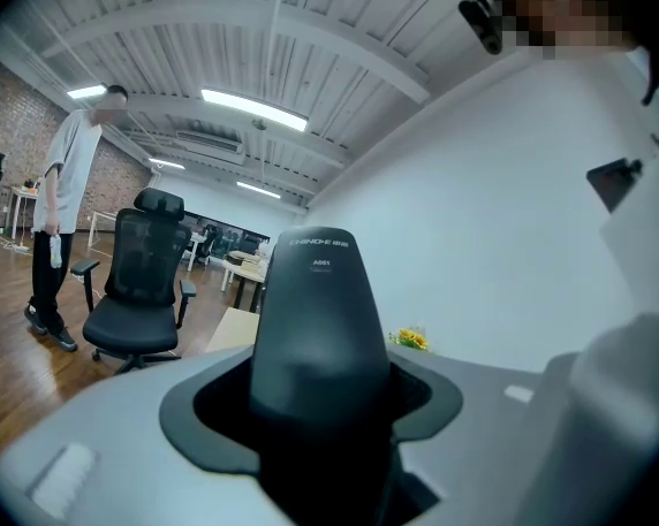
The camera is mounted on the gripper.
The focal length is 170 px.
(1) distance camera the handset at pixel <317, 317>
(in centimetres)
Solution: About 8.0 centimetres.
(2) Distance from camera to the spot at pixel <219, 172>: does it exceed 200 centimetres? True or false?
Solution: True.
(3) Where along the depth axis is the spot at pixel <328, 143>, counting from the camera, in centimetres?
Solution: About 245.3 centimetres.
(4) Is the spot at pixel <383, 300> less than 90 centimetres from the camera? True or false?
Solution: False.
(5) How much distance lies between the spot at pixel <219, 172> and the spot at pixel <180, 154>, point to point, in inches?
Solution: About 45.6 inches.
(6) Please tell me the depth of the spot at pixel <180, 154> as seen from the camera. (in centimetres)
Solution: About 304.8 centimetres.
